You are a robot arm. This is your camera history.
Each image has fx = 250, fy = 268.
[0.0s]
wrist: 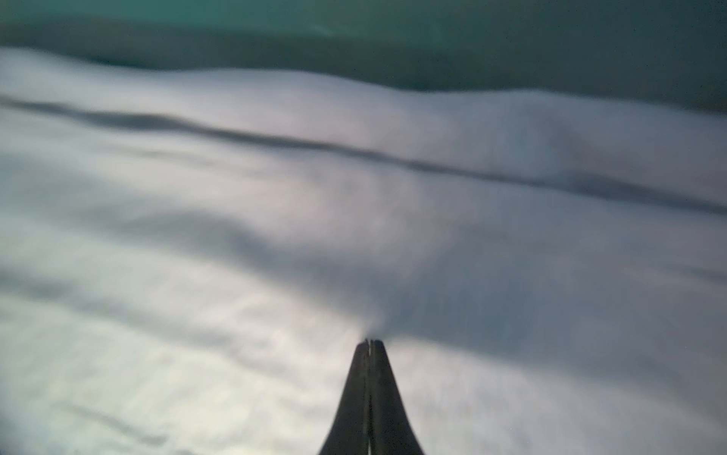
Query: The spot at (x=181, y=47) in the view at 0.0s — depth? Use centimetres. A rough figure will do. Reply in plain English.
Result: 7 cm from the camera.
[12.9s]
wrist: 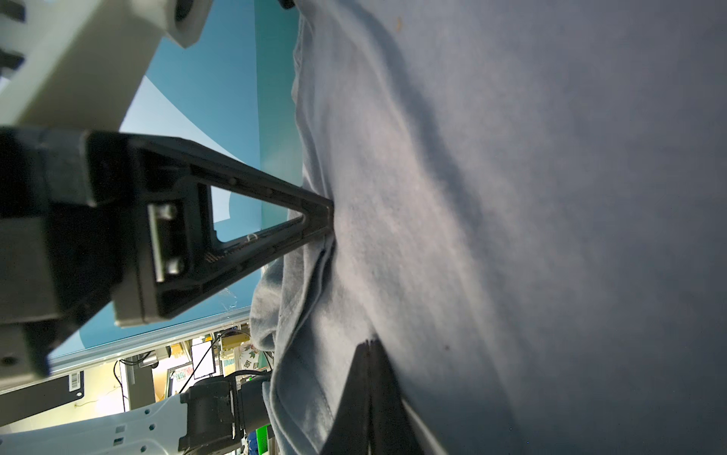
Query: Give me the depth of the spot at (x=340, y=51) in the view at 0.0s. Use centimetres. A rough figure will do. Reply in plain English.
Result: The spot at (x=340, y=51) in the view at 0.0s sits about 7 cm away.
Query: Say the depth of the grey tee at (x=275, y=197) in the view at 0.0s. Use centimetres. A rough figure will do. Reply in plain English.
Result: Somewhere near 8 cm.
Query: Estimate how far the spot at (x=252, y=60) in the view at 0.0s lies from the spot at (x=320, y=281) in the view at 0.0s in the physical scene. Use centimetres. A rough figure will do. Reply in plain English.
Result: Approximately 7 cm.
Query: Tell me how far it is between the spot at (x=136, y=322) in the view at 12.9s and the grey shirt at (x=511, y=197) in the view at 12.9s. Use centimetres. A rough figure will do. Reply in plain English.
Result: I get 11 cm.
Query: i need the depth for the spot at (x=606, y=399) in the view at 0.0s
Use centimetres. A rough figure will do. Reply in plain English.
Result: Maybe 8 cm.
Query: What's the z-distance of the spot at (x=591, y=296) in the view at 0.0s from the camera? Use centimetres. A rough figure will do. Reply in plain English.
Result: Depth: 7 cm.
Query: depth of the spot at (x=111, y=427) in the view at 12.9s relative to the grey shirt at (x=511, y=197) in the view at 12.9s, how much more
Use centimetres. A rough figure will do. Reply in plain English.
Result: By about 24 cm.
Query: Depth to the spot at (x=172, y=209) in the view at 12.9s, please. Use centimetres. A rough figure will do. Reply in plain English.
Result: Maybe 8 cm.
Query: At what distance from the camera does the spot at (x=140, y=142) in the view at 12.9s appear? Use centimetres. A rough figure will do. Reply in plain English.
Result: 7 cm.
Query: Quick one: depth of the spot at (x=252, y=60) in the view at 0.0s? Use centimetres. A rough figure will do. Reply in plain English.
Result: Somewhere near 7 cm.
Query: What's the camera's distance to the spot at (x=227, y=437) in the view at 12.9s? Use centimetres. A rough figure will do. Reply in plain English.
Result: Depth: 34 cm.
